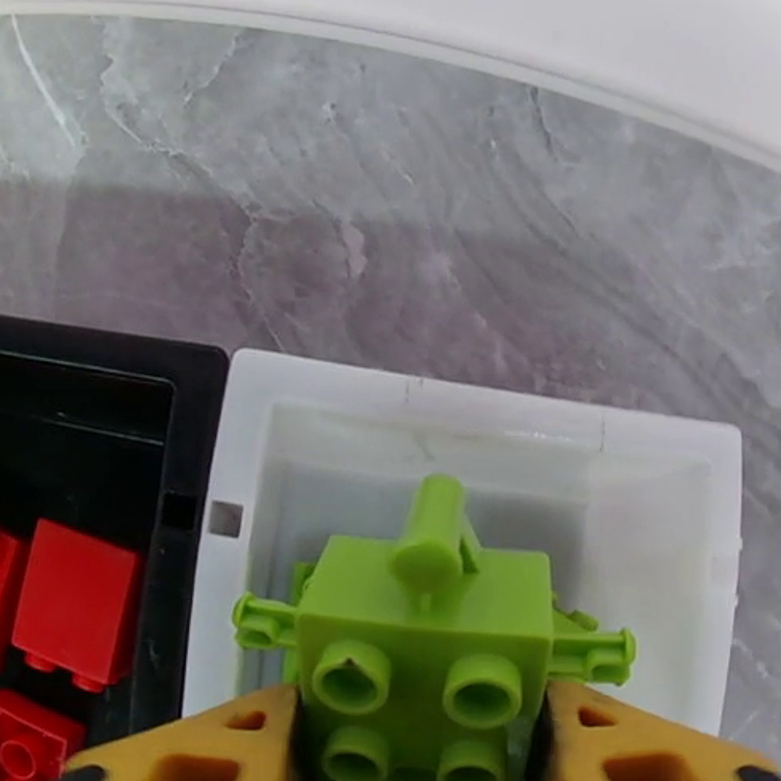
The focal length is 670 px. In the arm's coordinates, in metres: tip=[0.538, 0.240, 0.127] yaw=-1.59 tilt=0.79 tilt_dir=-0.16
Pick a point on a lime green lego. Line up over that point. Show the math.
Lime green lego: at (425, 641)
Where the gripper would land: (428, 711)
Error right in the picture ≈ -0.004 m
Error up in the picture ≈ 0.013 m
Picture right, in the arm's axes = (cos(yaw), sin(yaw)) = (cos(-1.59), sin(-1.59)) = (-0.019, -1.000)
Picture up, in the arm's axes = (-sin(yaw), cos(yaw)) = (1.000, -0.019)
Move = error right × picture right + error up × picture up = -0.004 × (-0.019, -1.000) + 0.013 × (1.000, -0.019) = (0.013, 0.004) m
New position = tip + move = (0.538, 0.240) + (0.013, 0.004) = (0.551, 0.244) m
Length of the move = √(0.013² + 0.004²) = 0.014 m
Lined up to begin with (within 0.02 m)? 0.014 < 0.02, so yes
